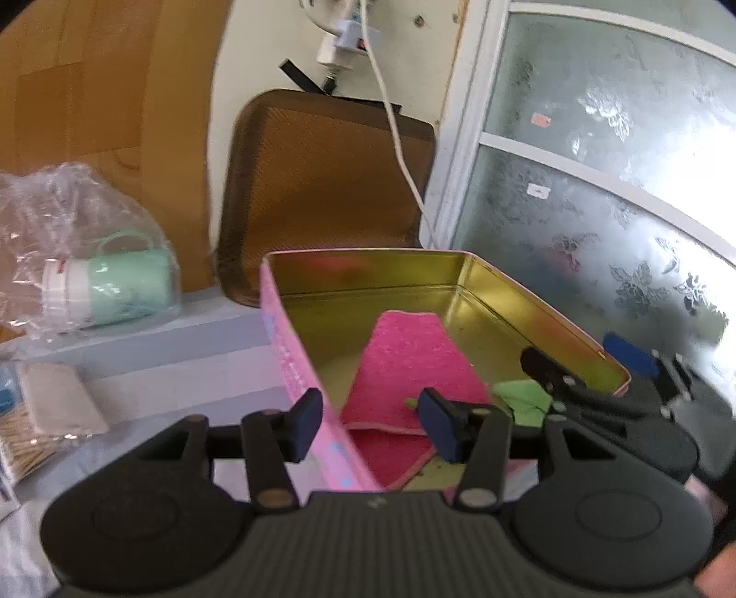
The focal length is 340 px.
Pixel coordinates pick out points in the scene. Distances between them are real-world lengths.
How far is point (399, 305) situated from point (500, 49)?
484 millimetres

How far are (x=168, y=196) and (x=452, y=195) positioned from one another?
470 mm

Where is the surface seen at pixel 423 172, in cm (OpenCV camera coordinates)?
(8.6, -26.0, 58.3)

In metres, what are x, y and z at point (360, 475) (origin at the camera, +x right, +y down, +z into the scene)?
(-0.008, 0.079, 0.157)

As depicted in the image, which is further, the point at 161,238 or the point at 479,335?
the point at 479,335

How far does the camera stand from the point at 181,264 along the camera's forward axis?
16.38 inches

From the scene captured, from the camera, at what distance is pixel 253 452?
74 mm

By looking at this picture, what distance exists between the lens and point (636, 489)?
2.00 inches

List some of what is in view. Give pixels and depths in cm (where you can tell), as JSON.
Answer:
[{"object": "pink tin box", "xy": [295, 364], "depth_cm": 24.0}, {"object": "brown tray", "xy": [322, 184], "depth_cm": 46.8}, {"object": "pink cloth", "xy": [410, 368], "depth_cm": 31.4}, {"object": "green cloth", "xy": [525, 398]}, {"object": "mint-green cup", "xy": [115, 285], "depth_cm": 28.3}]

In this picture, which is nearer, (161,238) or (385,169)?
(161,238)

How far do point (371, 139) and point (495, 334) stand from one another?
1.107 feet

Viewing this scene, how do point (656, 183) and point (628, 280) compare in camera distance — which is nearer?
point (656, 183)

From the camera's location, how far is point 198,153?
0.36m

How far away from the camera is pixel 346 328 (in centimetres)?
38.7

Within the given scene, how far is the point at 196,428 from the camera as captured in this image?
0.08 m

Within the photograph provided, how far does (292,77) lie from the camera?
0.37 meters

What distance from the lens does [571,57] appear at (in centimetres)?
34.7

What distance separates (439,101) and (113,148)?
0.53 meters
